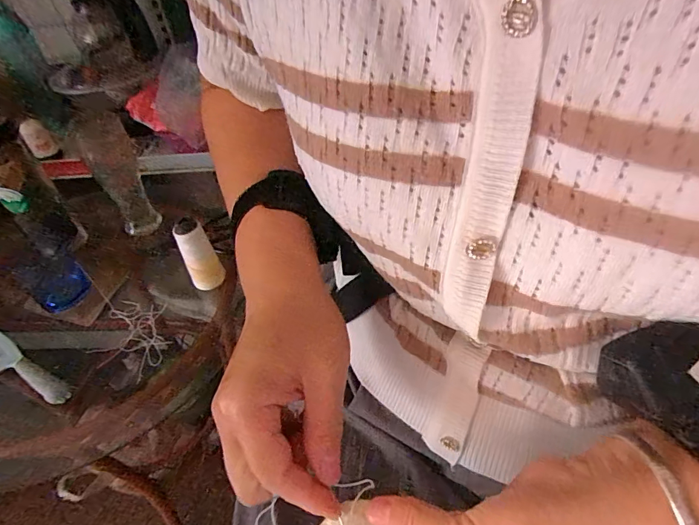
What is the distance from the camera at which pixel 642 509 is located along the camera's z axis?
0.528 feet

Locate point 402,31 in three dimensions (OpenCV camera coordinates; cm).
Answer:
(2.1, -9.1, 17.1)

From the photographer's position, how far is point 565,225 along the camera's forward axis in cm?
16.1

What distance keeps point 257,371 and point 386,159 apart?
11.7 centimetres

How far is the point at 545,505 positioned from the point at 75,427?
2.425ft

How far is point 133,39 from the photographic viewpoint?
2.851 ft

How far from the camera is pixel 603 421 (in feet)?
0.756

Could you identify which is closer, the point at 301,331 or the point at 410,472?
the point at 301,331

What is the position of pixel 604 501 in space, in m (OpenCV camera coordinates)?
(0.100, 0.094, 0.167)

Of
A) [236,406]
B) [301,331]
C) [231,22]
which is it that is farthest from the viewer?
[231,22]

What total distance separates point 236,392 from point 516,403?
0.499ft

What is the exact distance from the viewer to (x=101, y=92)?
89.1 centimetres

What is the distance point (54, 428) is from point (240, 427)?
0.616 meters

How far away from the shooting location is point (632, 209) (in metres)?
0.145

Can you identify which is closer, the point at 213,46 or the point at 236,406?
the point at 236,406

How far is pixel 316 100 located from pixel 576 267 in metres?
0.130

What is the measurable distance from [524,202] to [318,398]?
135 millimetres

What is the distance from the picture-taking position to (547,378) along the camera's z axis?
0.769 ft

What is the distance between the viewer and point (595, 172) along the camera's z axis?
14.9cm

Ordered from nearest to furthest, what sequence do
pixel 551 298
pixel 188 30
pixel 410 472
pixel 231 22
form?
pixel 551 298
pixel 231 22
pixel 410 472
pixel 188 30

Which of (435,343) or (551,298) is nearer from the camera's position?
(551,298)

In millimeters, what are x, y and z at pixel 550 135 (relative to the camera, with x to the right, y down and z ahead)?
(72, -45, 156)

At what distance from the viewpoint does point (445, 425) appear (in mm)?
270
